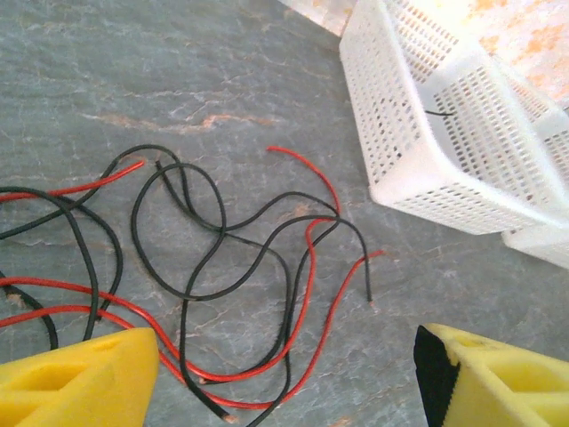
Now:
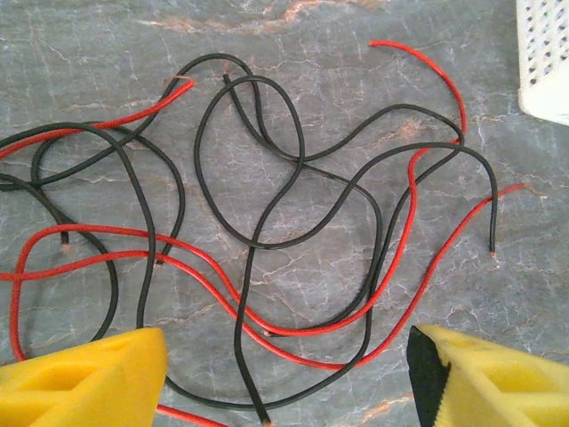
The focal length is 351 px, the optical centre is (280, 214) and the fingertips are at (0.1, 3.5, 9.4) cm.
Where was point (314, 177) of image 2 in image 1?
[233, 245]
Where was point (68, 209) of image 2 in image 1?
[1, 269]
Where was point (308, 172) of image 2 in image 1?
[229, 239]
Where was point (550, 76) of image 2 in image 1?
[386, 177]
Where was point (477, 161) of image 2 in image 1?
[352, 231]
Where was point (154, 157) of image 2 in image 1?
[93, 224]
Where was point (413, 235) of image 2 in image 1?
[314, 290]
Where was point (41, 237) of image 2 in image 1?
out of view
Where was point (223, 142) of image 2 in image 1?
[156, 214]
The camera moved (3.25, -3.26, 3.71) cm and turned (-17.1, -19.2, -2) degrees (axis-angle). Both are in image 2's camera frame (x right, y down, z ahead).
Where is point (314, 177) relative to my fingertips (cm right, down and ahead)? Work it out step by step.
In image 1: (233, 245)
Lens distortion: small
Corrected for the turn = (233, 245) rotated by (17.1, 19.2, 2) degrees = (354, 138)
Shift in x = 354 − 314 = 40 px
Pixels from centre = 354 − 280 = 74 px
Depth = (focal length × move right − pixels from centre × move ahead) ÷ shift = (351 × 3.25 − 74 × 3.71) ÷ 40 = (1140.75 − 274.54) ÷ 40 = 866.21 ÷ 40 = 21.7 cm
Right of the camera = (x − centre x) × depth ÷ focal length = (314 − 280) × 21.7 ÷ 351 = 2.1 cm
Down from the camera = (y − centre y) × depth ÷ focal length = (177 − 214) × 21.7 ÷ 351 = -2.3 cm
Offset = (right, down, depth) − fingertips = (2.1, -2.3, 21.7) − (0.1, 3.5, 9.4) = (2.0, -5.8, 12.3) cm
Between the fingers? no
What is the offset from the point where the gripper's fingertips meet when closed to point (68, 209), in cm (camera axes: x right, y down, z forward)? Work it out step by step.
In image 1: (1, 269)
Lens distortion: small
Corrected for the turn = (1, 269) rotated by (17.1, 19.2, 2) degrees = (157, 156)
Shift in x = 157 − 68 = 89 px
Pixels from centre = 157 − 280 = -123 px
Depth = (focal length × move right − pixels from centre × move ahead) ÷ shift = (351 × 3.25 − (-123) × 3.71) ÷ 89 = (1140.75 − (-456.33)) ÷ 89 = 1597.08 ÷ 89 = 17.9 cm
Right of the camera = (x − centre x) × depth ÷ focal length = (68 − 280) × 17.9 ÷ 351 = -10.8 cm
Down from the camera = (y − centre y) × depth ÷ focal length = (209 − 214) × 17.9 ÷ 351 = -0.3 cm
Offset = (right, down, depth) − fingertips = (-10.8, -0.3, 17.9) − (0.1, 3.5, 9.4) = (-10.9, -3.8, 8.5) cm
Between the fingers? no
